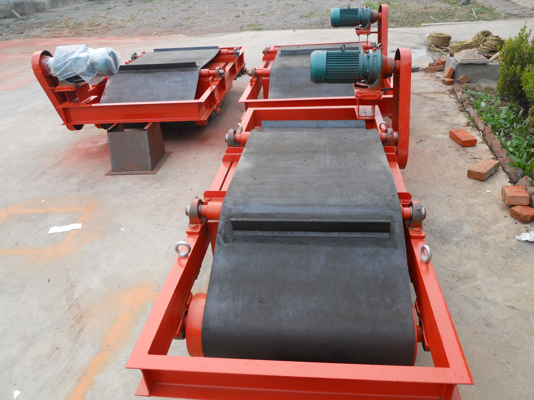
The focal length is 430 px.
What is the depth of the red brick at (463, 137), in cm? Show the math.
Opposite edges: (452, 129), (474, 145)
True size: about 22.1 cm
Size in pixels = sqrt((474 - 452)^2 + (145 - 129)^2) = 27 px
Depth = focal length * true size / size in pixels = 430 * 22.1 / 27 = 352.0 cm
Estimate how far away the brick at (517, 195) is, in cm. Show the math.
Opposite edges: (501, 195), (529, 195)
True size: about 16.6 cm
Size in pixels = 529 - 501 = 28 px
Depth = focal length * true size / size in pixels = 430 * 16.6 / 28 = 254.9 cm
